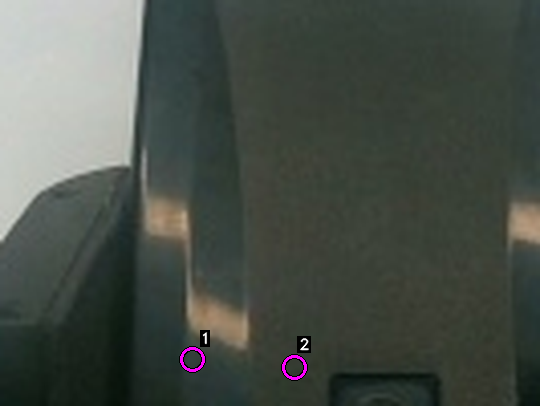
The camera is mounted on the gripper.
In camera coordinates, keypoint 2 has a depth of 8 cm.
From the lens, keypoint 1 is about 8 cm away.
